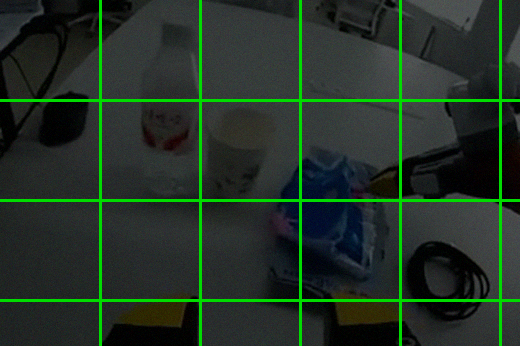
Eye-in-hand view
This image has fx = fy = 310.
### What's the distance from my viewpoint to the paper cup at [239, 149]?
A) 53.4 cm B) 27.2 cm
B) 27.2 cm

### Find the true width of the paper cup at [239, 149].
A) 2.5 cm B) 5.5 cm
B) 5.5 cm

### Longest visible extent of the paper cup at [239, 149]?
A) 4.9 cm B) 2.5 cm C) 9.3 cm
C) 9.3 cm

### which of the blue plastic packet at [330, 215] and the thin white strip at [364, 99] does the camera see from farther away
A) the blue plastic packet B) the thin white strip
B) the thin white strip

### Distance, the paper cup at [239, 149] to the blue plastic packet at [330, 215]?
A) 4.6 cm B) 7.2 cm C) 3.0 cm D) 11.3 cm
D) 11.3 cm

